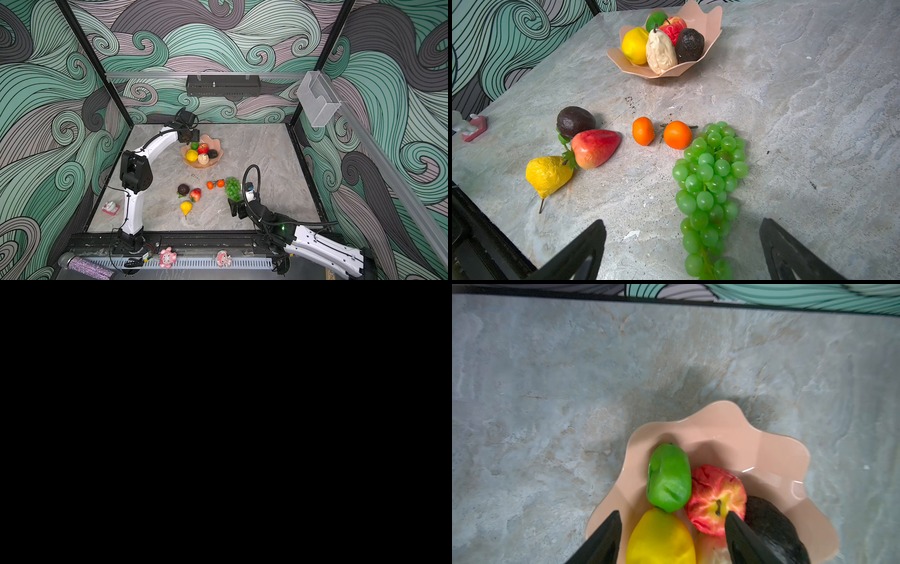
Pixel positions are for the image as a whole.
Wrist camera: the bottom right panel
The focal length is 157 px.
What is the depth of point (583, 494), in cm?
21.0
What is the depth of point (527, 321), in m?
0.226
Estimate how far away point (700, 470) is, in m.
0.180
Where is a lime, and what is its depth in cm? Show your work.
Pixel: (669, 477)
Edge pixels: (648, 475), (691, 479)
Span in pixels = √((691 - 648)² + (479 - 475)²) = 43 px
Physical span ≈ 4.4 cm
Depth = focal length · physical span / span in pixels = 157 · 4.4 / 43 = 16.1 cm
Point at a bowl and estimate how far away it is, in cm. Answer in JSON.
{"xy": [718, 419], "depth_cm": 18.0}
